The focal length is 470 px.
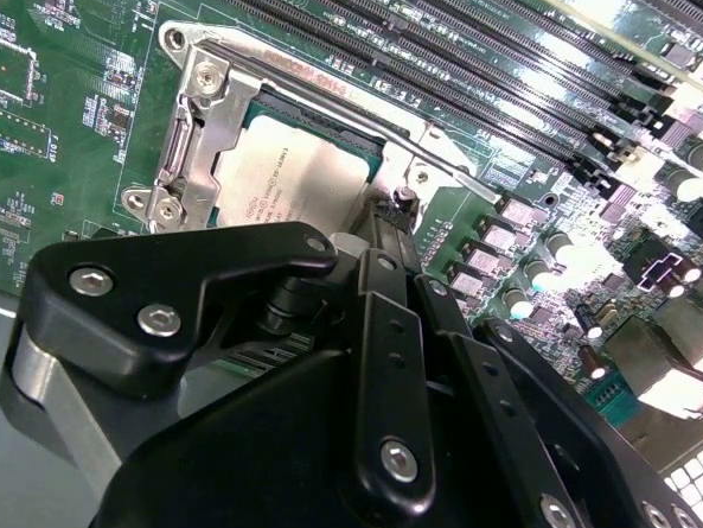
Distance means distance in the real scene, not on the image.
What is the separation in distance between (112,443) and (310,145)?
98 mm

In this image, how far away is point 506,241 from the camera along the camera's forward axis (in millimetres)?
157

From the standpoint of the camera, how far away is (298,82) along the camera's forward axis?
5.30 inches

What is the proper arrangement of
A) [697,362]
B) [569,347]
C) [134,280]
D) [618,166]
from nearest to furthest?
[134,280] → [618,166] → [697,362] → [569,347]

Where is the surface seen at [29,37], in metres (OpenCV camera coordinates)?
(-0.093, -0.065, 0.132)

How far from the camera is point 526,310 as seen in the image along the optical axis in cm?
17.0

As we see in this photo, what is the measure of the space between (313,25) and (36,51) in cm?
8.2

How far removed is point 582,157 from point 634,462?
8.9 cm

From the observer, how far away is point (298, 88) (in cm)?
13.5

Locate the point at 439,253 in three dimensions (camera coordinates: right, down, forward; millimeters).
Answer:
(31, -4, 167)

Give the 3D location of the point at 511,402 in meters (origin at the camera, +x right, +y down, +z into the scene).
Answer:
(0.030, 0.026, 0.088)

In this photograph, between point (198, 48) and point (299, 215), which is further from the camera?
point (299, 215)

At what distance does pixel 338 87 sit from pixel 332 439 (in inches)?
3.97

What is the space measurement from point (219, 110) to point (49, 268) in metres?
0.078

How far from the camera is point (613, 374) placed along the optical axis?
0.634ft

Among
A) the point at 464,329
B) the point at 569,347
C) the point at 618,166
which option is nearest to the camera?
the point at 464,329

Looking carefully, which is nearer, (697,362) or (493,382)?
(493,382)

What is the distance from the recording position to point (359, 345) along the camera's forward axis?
8.6 centimetres

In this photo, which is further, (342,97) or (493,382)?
(342,97)

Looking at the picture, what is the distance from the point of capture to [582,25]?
126 millimetres

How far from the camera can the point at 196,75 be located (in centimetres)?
13.2

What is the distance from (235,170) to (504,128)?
83 mm

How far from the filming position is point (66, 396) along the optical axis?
70 millimetres
